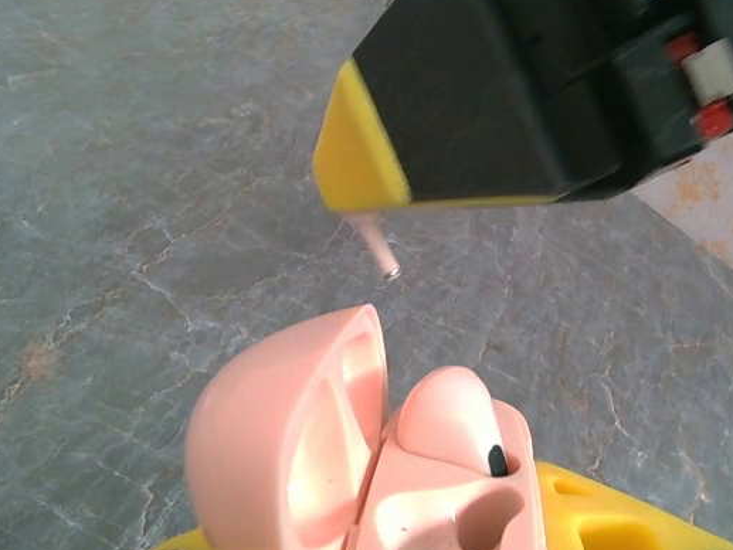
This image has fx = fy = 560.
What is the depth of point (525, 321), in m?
0.39
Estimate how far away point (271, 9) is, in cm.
56.0
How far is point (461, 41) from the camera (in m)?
0.12
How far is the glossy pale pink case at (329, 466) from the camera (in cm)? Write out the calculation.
Real size ≈ 4.1 cm
Edge pixels: (186, 469), (533, 464)
Size in the image = sqrt((533 - 186)^2 + (469 - 464)^2) = 347 px
Distance from the camera = focal length * real size / size in the image = 560 * 4.1 / 347 = 6.6 cm
